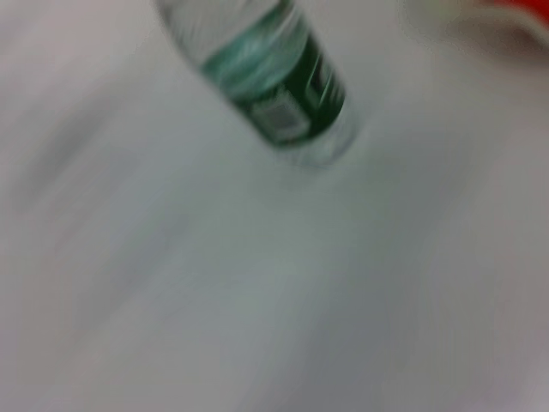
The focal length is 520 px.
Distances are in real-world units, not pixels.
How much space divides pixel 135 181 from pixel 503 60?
0.256 meters

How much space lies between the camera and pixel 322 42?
363 mm

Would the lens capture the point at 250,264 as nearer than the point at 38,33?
Yes

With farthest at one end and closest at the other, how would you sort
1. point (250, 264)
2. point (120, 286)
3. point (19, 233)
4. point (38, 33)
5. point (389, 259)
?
point (38, 33) > point (19, 233) > point (120, 286) > point (250, 264) > point (389, 259)

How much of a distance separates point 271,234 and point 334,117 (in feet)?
0.260

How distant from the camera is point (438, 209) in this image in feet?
0.896

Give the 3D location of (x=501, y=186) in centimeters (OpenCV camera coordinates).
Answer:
(11.1, -1.1, 26.4)

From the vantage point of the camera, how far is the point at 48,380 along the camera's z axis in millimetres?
340

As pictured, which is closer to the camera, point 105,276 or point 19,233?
point 105,276

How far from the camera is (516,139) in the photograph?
10.67 inches

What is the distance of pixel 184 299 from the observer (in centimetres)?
32.0

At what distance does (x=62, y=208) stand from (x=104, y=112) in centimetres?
8.9

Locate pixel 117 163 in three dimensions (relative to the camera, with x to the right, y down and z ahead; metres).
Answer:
(-0.126, -0.034, 0.402)

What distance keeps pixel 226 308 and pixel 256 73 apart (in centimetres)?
13.8

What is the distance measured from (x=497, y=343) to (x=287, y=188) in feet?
0.480

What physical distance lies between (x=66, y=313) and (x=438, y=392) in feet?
0.817

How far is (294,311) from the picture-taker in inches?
11.22

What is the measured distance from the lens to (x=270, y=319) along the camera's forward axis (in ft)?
0.948

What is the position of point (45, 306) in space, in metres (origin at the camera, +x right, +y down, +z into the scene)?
(-0.166, 0.070, 0.369)

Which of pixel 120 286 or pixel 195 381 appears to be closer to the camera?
pixel 195 381

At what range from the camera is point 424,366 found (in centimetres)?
24.5

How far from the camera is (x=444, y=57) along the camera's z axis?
1.025 ft

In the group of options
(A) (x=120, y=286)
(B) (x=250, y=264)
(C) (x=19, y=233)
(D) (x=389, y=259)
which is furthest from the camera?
(C) (x=19, y=233)
